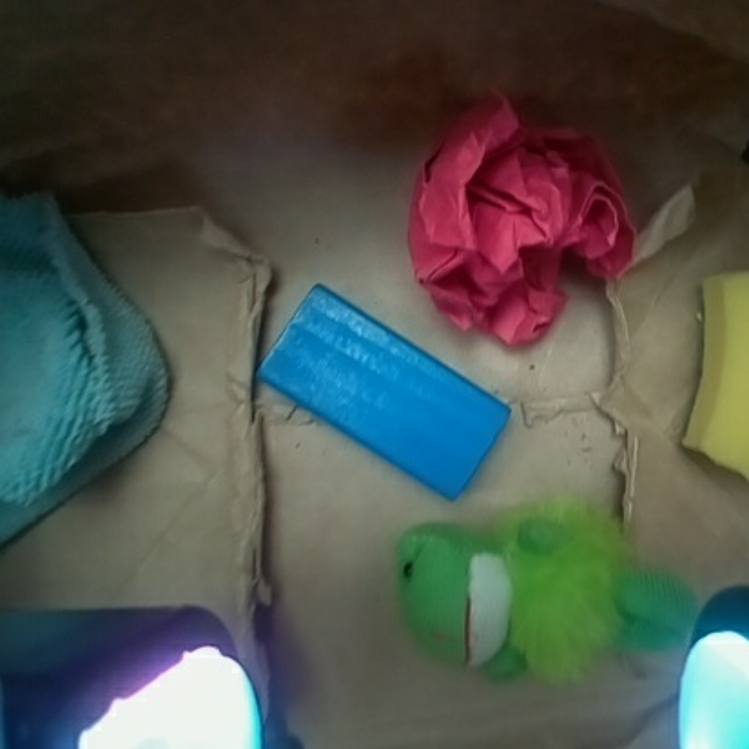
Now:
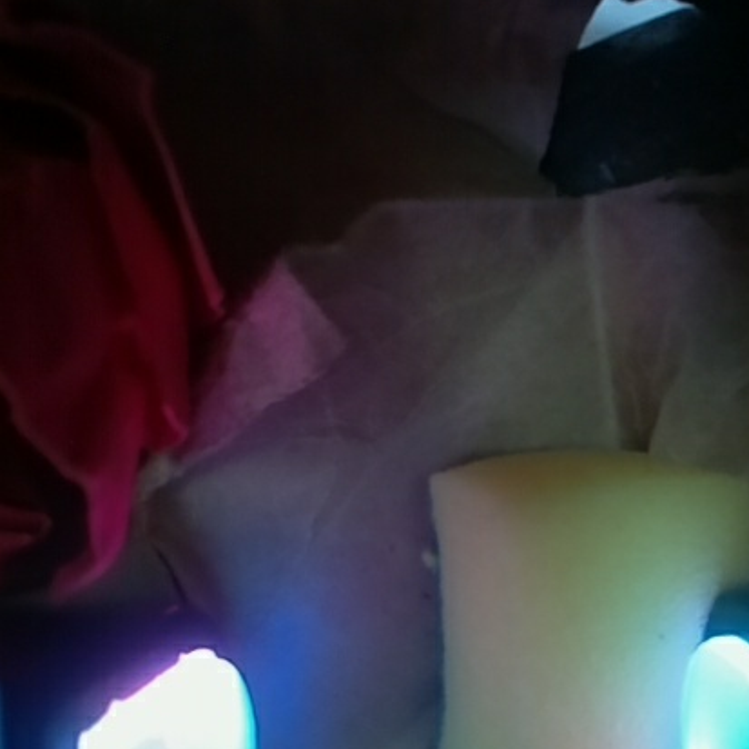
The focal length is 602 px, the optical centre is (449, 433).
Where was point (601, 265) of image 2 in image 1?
out of view
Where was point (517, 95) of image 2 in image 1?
[735, 128]
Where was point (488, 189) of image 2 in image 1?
[721, 166]
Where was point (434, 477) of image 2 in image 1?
[692, 284]
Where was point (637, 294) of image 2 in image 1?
out of view
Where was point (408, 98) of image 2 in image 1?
[690, 132]
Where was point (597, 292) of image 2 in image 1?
out of view
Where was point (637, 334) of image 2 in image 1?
out of view
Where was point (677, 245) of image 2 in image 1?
out of view
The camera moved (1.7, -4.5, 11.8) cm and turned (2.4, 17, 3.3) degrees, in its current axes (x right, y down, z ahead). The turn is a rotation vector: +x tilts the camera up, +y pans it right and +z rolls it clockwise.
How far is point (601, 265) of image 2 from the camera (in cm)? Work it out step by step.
Same point in image 1: out of view, so can't triangulate
Estimated depth ≈ 7.2 cm
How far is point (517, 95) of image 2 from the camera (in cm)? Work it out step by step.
Same point in image 1: (735, 128)
Lens distortion: too large to triangulate
Estimated depth ≈ 6.7 cm
